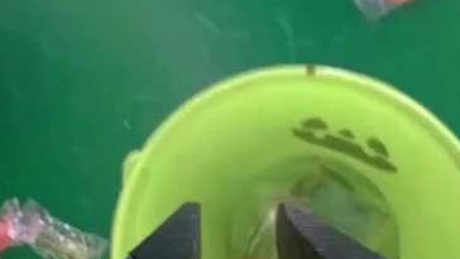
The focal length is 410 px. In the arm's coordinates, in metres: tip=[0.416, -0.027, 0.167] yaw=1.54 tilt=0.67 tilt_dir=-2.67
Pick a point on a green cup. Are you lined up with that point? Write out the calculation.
Green cup: at (283, 114)
Spot straight below the gripper: (318, 238)
Gap right in the picture ~ -0.005 m
Gap up in the picture ~ 0.059 m
Picture right, in the arm's axes = (cos(yaw), sin(yaw)) = (cos(1.54), sin(1.54)) = (0.031, 1.000)
Picture up, in the arm's axes = (-sin(yaw), cos(yaw)) = (-1.000, 0.031)
Move = gap right * picture right + gap up * picture up = -0.005 * (0.031, 1.000) + 0.059 * (-1.000, 0.031) = (-0.059, -0.003) m
Goal = tip + move = (0.416, -0.027) + (-0.059, -0.003) = (0.357, -0.030) m
Length of the move = sqrt((-0.059)**2 + (-0.003)**2) = 0.059 m
Lined up (within 0.02 m)? 0.059 >= 0.02, so no
